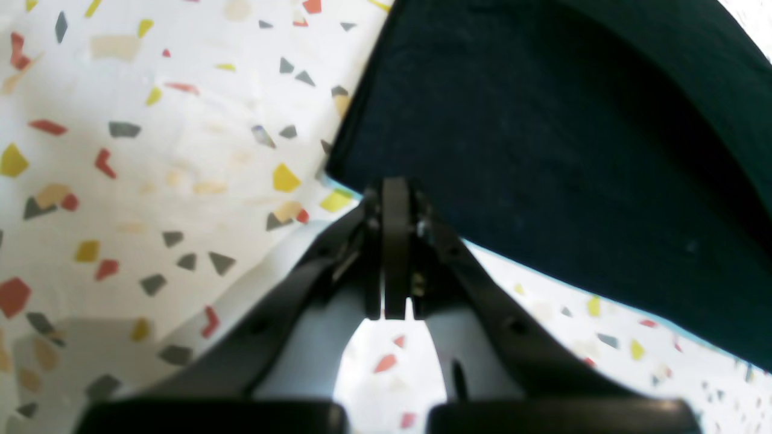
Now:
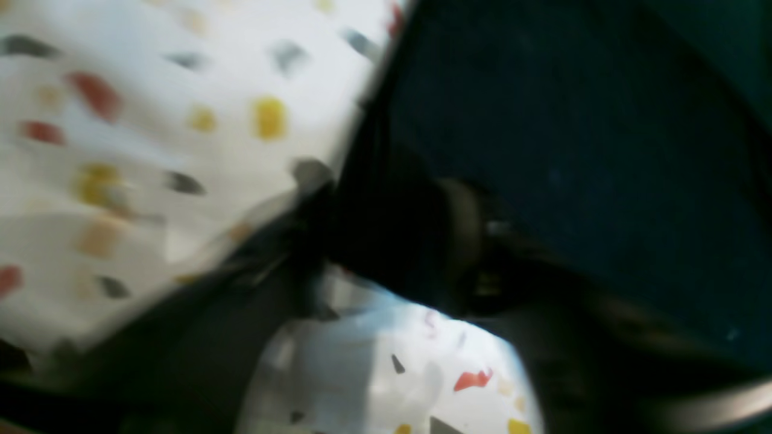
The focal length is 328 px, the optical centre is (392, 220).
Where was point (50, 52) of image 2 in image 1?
out of view
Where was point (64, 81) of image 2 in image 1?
out of view
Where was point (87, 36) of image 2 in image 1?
out of view
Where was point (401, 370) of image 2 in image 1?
out of view
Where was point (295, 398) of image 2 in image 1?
out of view
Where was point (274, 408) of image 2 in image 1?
out of view
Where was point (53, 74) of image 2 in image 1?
out of view
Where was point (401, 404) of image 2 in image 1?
out of view
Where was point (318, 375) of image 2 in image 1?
out of view
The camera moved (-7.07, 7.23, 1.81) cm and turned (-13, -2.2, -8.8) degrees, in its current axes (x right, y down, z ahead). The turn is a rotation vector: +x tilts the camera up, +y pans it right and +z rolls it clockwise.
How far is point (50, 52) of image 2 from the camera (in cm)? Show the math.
Match in image 1: out of view, so can't triangulate
Depth ≈ 9.4 cm
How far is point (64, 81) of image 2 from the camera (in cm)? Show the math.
Match in image 1: out of view, so can't triangulate
Depth ≈ 9.6 cm
